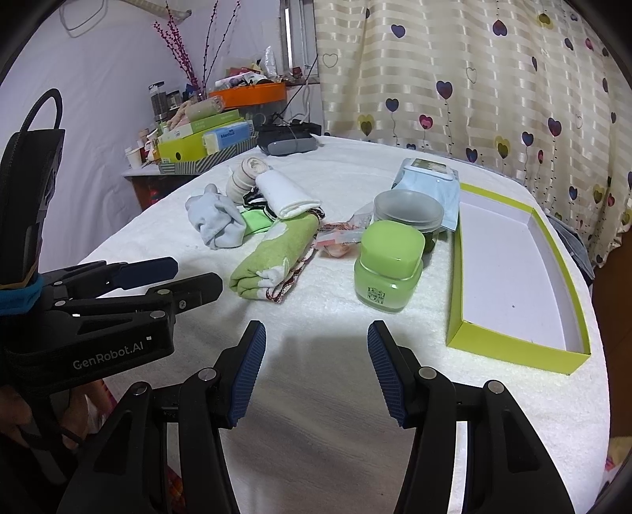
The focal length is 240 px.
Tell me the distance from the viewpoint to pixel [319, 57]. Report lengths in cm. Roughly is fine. 53
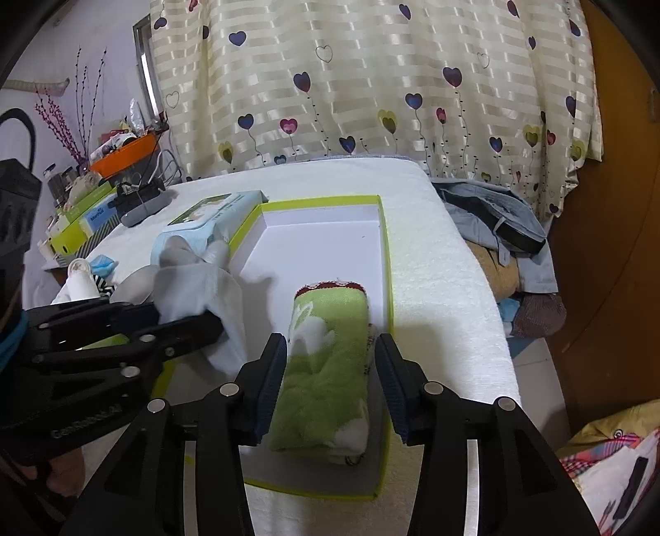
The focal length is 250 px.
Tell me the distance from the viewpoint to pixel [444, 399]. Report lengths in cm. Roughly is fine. 7
